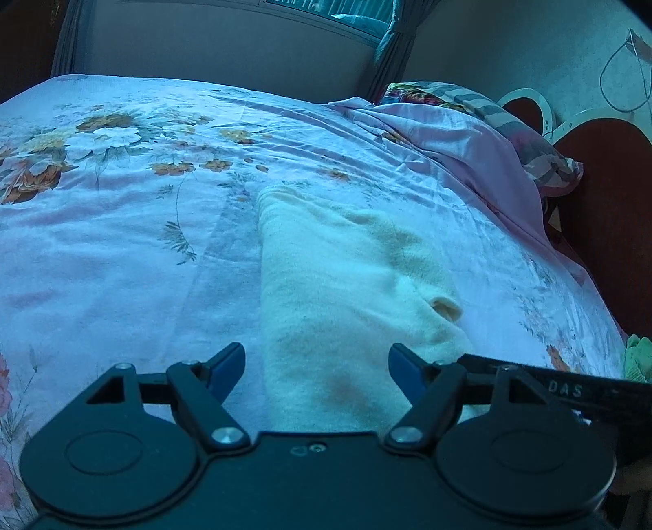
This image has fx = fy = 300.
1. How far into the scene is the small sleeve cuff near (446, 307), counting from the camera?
The camera is separated from the small sleeve cuff near (446, 307) by 260 mm.
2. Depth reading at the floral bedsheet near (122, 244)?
The distance between the lens and the floral bedsheet near (122, 244) is 228 mm.
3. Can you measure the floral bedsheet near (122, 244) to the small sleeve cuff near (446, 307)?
Going straight from the floral bedsheet near (122, 244) to the small sleeve cuff near (446, 307) covers 299 mm.
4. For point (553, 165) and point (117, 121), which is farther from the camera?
Ranking point (553, 165) and point (117, 121) by depth, the farther comes out as point (553, 165).
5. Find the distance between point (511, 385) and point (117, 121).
The vector from point (511, 385) to point (117, 121) has a length of 650 mm.
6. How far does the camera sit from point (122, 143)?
From where the picture was taken, point (122, 143) is about 363 mm away.
